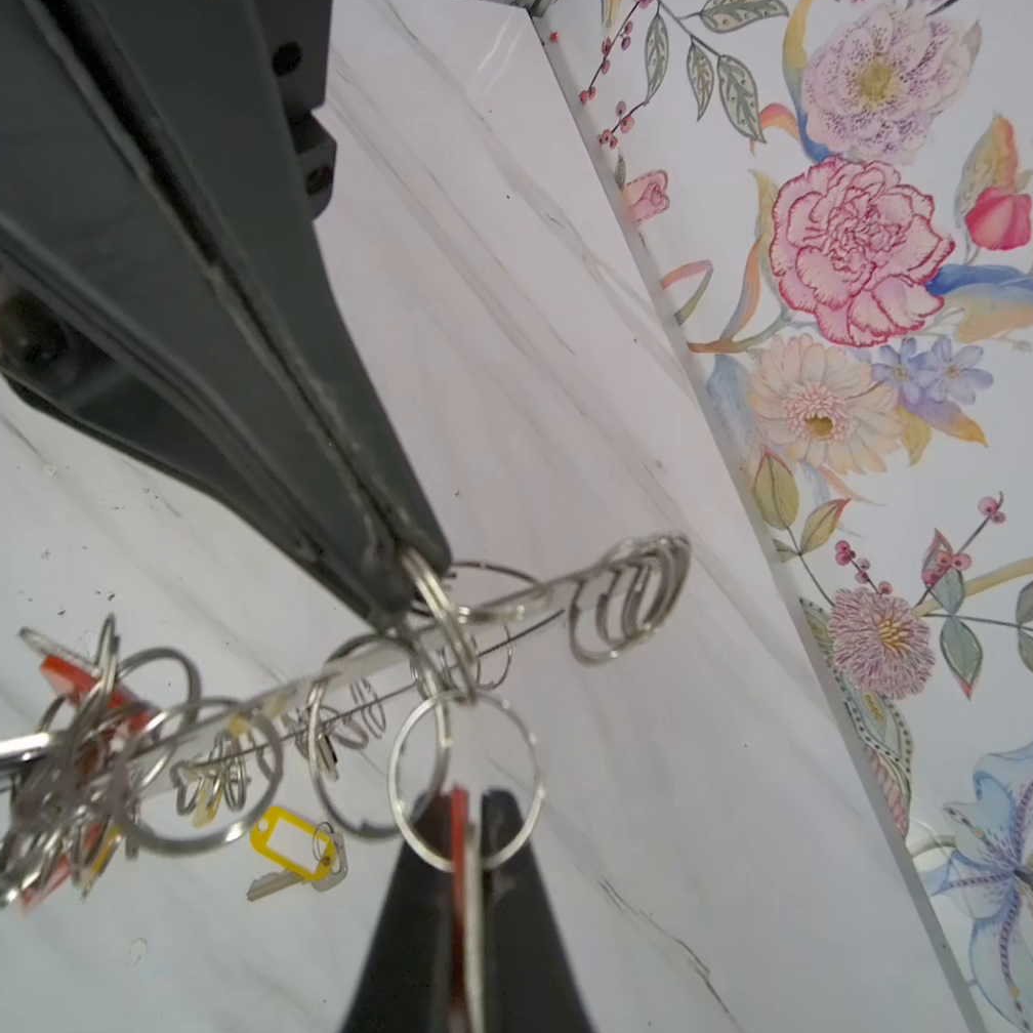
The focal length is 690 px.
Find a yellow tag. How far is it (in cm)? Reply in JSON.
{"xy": [302, 869], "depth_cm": 36.6}
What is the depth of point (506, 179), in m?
0.65
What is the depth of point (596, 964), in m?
0.42
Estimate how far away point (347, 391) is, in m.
0.08
